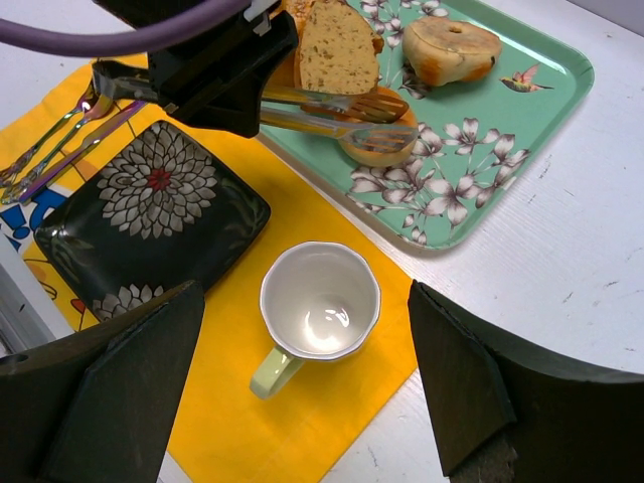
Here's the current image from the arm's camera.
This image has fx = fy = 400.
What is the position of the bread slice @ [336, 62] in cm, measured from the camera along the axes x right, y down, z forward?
(1.4, -18.2, 38.6)
